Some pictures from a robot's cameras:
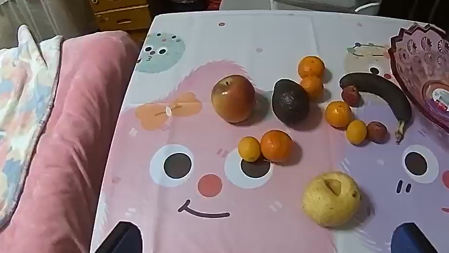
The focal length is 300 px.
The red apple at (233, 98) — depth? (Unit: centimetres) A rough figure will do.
42
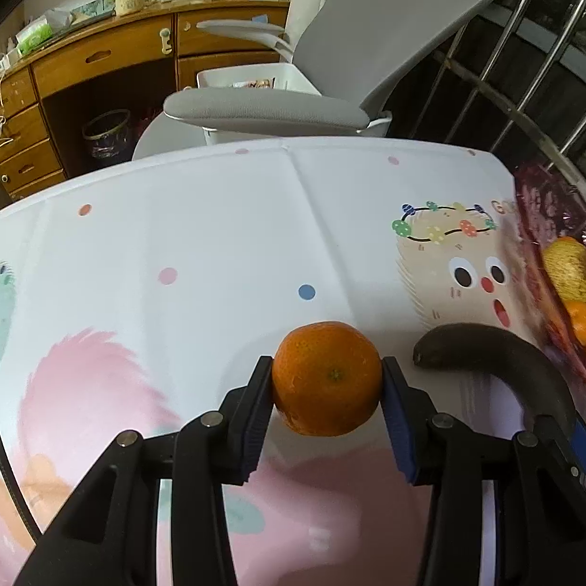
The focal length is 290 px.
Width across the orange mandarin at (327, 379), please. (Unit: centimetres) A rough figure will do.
4
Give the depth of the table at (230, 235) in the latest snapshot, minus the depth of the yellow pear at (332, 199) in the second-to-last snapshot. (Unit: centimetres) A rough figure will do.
-15
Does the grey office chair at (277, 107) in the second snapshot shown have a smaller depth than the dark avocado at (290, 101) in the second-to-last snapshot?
yes
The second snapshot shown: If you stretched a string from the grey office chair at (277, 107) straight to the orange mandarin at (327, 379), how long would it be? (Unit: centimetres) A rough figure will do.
27
